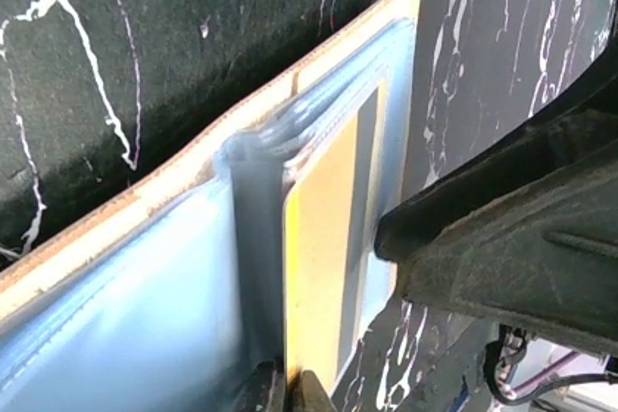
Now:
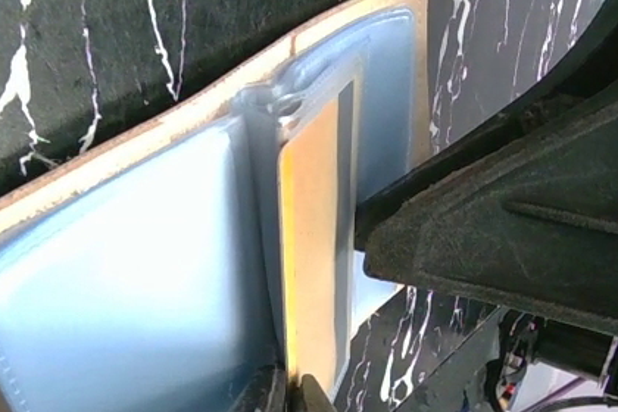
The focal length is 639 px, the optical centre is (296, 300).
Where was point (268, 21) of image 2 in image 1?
[238, 62]
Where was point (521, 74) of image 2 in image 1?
[522, 59]
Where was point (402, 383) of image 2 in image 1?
[399, 387]
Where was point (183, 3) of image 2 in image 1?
[135, 64]
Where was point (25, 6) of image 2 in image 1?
out of view
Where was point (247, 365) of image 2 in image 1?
moved
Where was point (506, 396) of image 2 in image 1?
[506, 379]
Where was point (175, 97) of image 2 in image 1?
[134, 166]
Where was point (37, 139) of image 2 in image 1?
out of view
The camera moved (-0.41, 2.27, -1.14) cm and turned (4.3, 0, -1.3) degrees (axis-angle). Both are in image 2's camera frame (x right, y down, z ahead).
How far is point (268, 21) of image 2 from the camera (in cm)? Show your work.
Same point in image 1: (238, 62)
Lens distortion: small
Without the rotation = (238, 62) rotated by (-4.3, 0, 1.3) degrees = (244, 114)
Disparity in y = 114 − 21 = 93 px
Pixels from centre = 114 − 300 = -186 px
Depth = (focal length × move down − pixels from centre × move ahead) / disparity = (639 × 2.27 − (-186) × (-1.14)) / 93 = (1450.53 − 212.04) / 93 = 1238.49 / 93 = 13.3 cm
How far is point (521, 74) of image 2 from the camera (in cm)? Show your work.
Same point in image 1: (522, 59)
Lens distortion: small
Without the rotation = (522, 59) rotated by (-4.3, 0, 1.3) degrees = (521, 117)
Disparity in y = 117 − 74 = 43 px
Pixels from centre = 117 − 300 = -183 px
Depth = (focal length × move down − pixels from centre × move ahead) / disparity = (639 × 2.27 − (-183) × (-1.14)) / 43 = (1450.53 − 208.62) / 43 = 1241.91 / 43 = 28.9 cm
